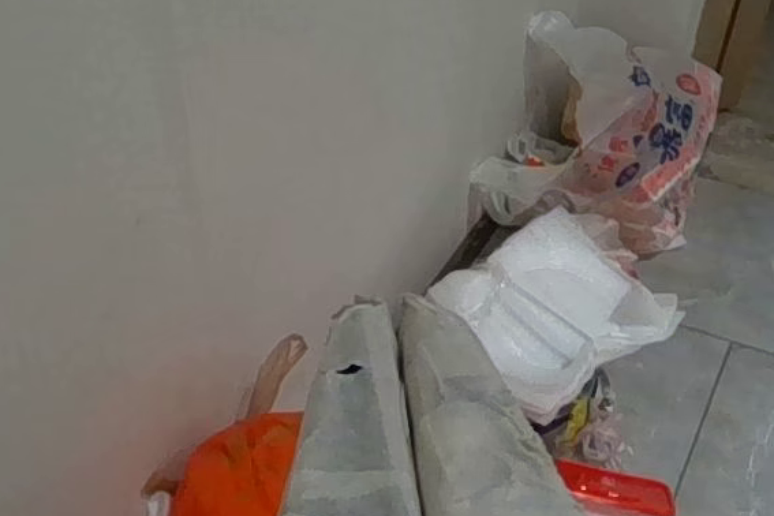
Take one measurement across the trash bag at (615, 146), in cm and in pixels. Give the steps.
Actual size: about 24.8 cm
Edges: (528, 117), (694, 173)
Size in the image = sqrt((694 - 528)^2 + (173 - 117)^2) = 175 px
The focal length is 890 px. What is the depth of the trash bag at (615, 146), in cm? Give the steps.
Depth = focal length * actual size / size in the image = 890 * 24.8 / 175 = 126.1 cm
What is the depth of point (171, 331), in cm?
67.0
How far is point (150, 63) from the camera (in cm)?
54.8
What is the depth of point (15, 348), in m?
0.533
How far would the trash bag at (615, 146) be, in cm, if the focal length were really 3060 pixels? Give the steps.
Depth = focal length * actual size / size in the image = 3060 * 24.8 / 175 = 433.6 cm
